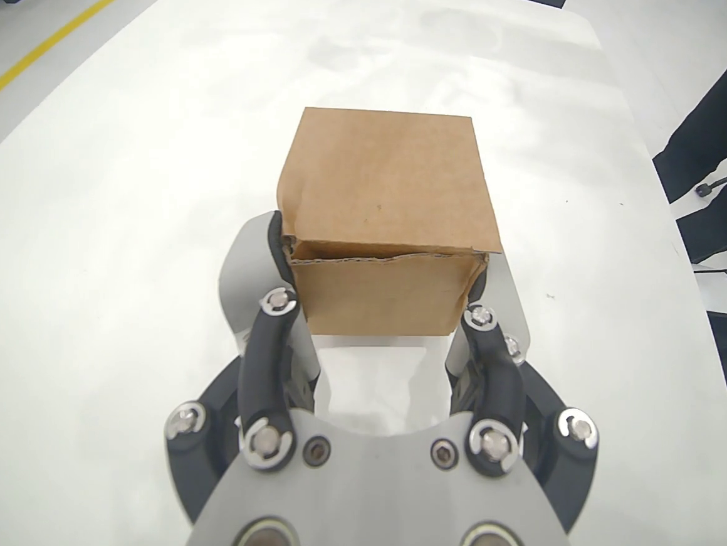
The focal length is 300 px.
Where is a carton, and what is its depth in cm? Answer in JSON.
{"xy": [391, 231], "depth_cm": 10.3}
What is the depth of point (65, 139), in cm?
23.7
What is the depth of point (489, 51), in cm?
35.9
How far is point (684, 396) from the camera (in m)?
0.177
